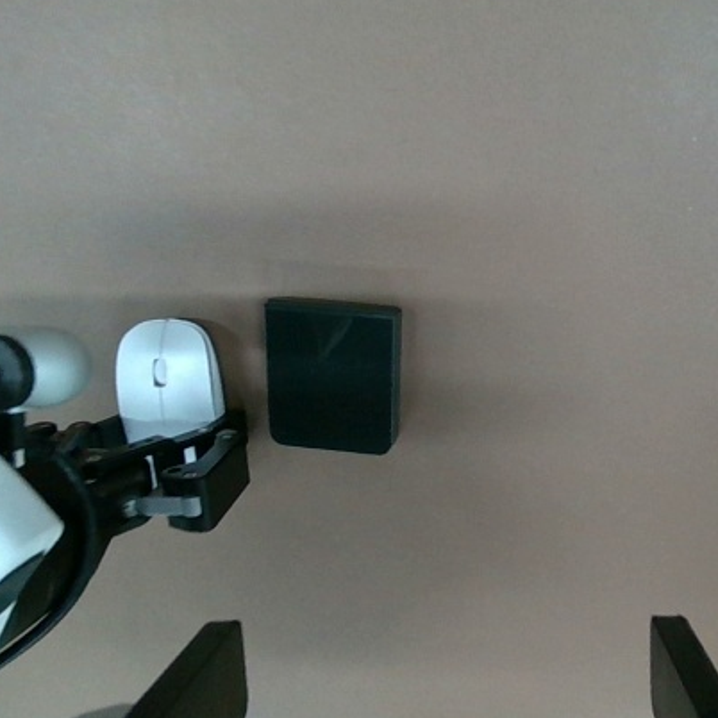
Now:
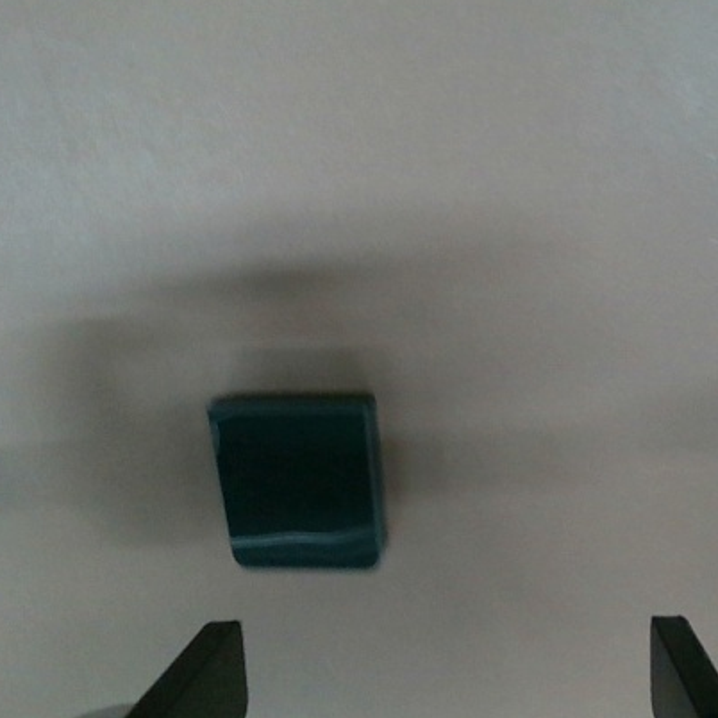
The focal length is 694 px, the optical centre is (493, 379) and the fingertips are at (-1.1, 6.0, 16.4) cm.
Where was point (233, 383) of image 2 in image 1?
[285, 286]
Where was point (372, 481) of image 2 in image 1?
[393, 381]
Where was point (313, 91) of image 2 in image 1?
[379, 53]
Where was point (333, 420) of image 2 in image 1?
[366, 321]
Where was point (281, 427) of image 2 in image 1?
[322, 325]
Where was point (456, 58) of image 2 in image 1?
[497, 37]
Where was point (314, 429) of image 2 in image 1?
[349, 330]
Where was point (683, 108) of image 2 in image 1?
[674, 97]
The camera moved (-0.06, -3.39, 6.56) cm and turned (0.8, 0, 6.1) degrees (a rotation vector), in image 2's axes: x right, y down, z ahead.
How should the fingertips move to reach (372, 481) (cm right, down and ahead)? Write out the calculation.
Same point in image 1: (393, 381)
Lens distortion: small
With the camera's turn undone = (393, 381) rotated by (-0.8, 0, -6.1) degrees = (394, 401)
Disparity in y = 401 - 481 = -80 px
Pixels from centre = 401 - 379 = 22 px
Depth = (focal length * move down - pixels from centre * move ahead) / disparity = (694 * (-3.39) - 22 * 6.56) / (-80) = (-2352.66 - 144.32) / (-80) = -2496.98 / (-80) = 31.2 cm
Right of the camera = (x - centre x) * depth / focal length = (372 - 493) * 31.2 / 694 = -5.4 cm
Down from the camera = (y - centre y) * depth / focal length = (481 - 379) * 31.2 / 694 = 4.6 cm
From the fingertips = (right, down, depth) - fingertips = (-5.4, 4.6, 31.2) - (-1.1, 6.0, 16.4) = (-4.3, -1.4, 14.8) cm
Between the fingers? no
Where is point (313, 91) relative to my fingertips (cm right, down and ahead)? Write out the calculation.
Same point in image 1: (379, 53)
Lens distortion: small
With the camera's turn undone = (379, 53) rotated by (-0.8, 0, -6.1) degrees = (346, 79)
Disparity in x = 346 - 313 = 33 px
Pixels from centre = 346 - 493 = -147 px
Depth = (focal length * move right - pixels from centre * move ahead) / disparity = (694 * (-0.06) - (-147) * 6.56) / 33 = (-41.64 - (-964.32)) / 33 = 922.68 / 33 = 28.0 cm
Right of the camera = (x - centre x) * depth / focal length = (313 - 493) * 28.0 / 694 = -7.3 cm
Down from the camera = (y - centre y) * depth / focal length = (91 - 379) * 28.0 / 694 = -11.6 cm
From the fingertips = (right, down, depth) - fingertips = (-7.3, -11.6, 28.0) - (-1.1, 6.0, 16.4) = (-6.2, -17.6, 11.6) cm
Between the fingers? no
